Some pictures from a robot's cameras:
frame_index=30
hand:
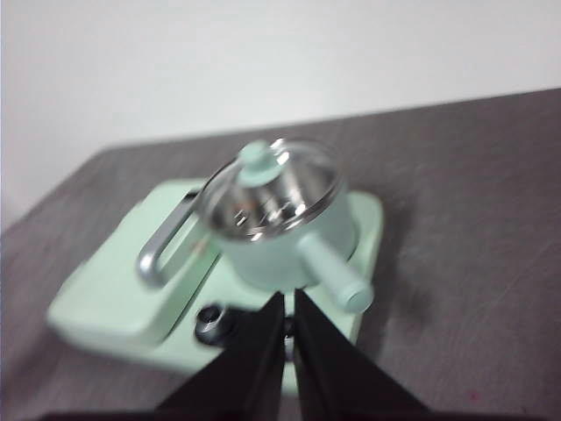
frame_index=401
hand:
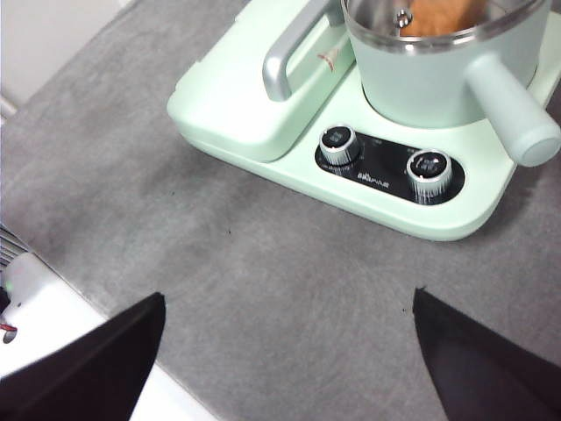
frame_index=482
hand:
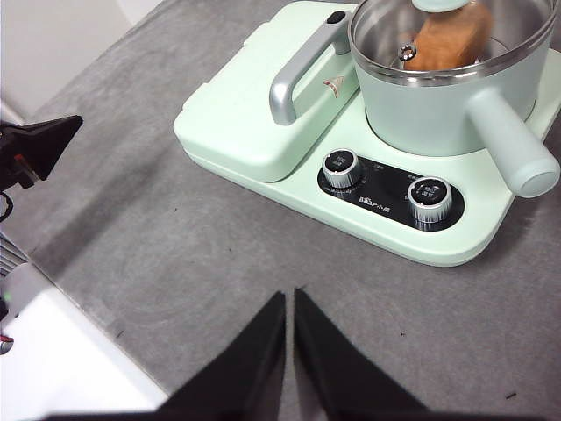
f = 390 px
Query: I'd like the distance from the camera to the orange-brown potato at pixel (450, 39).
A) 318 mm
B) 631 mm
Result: A
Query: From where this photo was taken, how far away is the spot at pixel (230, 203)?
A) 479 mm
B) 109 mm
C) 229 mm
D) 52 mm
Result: A
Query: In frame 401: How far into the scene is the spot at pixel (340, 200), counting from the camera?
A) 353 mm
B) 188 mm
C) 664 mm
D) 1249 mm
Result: A
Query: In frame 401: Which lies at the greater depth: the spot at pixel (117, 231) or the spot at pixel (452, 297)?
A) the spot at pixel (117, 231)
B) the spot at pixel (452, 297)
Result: A
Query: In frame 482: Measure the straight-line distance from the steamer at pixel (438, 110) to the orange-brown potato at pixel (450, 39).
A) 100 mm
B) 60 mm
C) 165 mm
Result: B
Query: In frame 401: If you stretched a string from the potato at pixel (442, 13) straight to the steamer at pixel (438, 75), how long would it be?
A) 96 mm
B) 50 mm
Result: B
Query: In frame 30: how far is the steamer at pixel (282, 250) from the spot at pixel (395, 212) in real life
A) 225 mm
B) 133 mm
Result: A
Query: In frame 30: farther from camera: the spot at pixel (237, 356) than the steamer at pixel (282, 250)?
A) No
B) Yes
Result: A
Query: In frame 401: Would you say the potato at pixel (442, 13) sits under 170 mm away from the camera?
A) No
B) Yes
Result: A
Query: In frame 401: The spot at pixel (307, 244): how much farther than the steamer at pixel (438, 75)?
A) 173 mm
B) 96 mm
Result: B
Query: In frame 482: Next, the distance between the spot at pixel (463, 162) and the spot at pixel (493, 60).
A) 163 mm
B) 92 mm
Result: B
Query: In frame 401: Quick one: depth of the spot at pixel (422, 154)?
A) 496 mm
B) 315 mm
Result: B
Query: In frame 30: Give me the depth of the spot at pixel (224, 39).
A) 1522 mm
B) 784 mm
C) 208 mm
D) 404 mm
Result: B
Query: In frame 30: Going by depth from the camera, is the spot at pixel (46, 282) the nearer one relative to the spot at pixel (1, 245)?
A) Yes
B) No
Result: A
